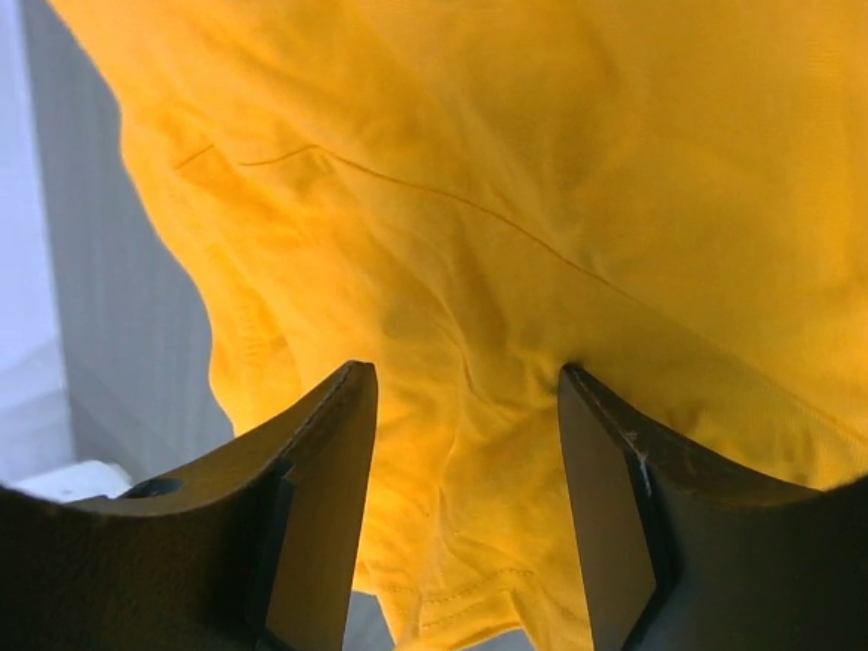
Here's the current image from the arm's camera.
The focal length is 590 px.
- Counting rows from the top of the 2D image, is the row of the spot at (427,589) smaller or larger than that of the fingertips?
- The row number is larger for the spot at (427,589).
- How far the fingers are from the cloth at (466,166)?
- Around 51 mm to the cloth at (466,166).
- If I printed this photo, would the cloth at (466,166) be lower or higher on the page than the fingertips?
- In the photo, the cloth at (466,166) appears higher than the fingertips.
